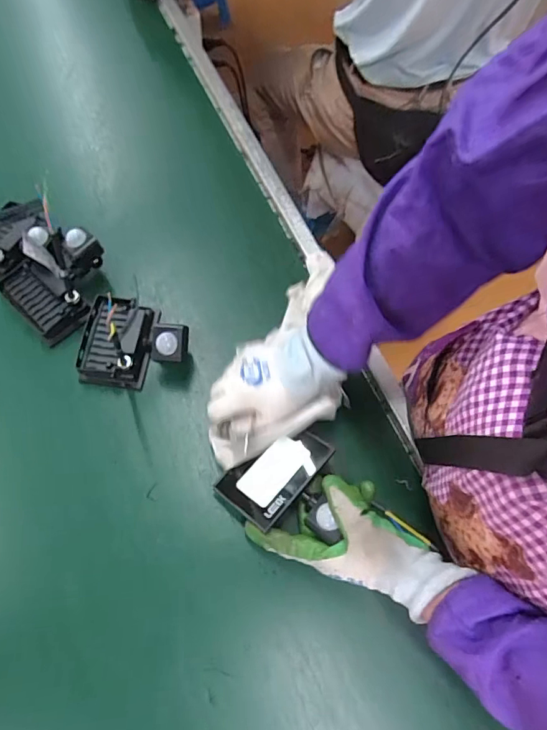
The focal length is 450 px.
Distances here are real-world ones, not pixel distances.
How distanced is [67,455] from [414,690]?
0.44 meters

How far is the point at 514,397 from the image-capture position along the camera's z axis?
316mm

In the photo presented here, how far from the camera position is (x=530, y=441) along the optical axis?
0.925 feet

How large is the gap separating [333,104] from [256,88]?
0.45 metres

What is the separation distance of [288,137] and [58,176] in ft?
3.33

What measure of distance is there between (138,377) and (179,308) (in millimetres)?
111

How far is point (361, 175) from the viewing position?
1049 mm

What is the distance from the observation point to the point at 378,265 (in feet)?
1.23

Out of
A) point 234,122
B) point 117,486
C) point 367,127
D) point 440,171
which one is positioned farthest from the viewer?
point 367,127

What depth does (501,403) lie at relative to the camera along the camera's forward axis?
0.32 meters

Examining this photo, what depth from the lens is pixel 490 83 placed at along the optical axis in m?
0.31

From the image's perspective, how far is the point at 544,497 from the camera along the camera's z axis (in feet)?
0.92

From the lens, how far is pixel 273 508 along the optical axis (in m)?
0.42

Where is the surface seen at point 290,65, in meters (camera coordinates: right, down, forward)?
(0.032, -0.710, 1.169)

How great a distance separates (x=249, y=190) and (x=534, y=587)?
0.60 meters

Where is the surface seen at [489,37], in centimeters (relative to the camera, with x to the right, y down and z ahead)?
(36.2, -55.0, 86.5)

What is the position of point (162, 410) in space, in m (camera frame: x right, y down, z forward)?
(-0.129, 0.054, 0.502)

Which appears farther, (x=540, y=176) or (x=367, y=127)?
(x=367, y=127)

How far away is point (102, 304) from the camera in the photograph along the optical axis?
0.54 metres

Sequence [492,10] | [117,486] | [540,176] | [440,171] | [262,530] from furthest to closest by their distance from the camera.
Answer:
[492,10], [117,486], [262,530], [440,171], [540,176]

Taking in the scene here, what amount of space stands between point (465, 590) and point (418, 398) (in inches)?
7.71

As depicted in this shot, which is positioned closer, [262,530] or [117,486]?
[262,530]
